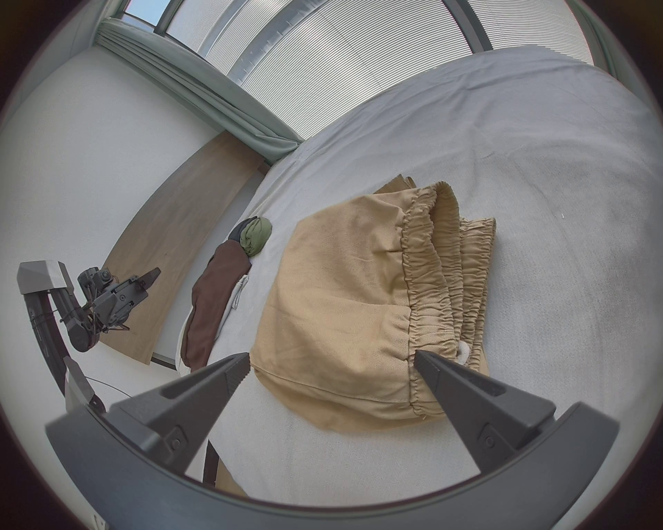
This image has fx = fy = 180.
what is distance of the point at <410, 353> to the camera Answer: 9.3 centimeters
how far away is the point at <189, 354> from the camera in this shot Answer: 39.8 centimeters
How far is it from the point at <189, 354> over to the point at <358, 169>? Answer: 64.3 centimeters
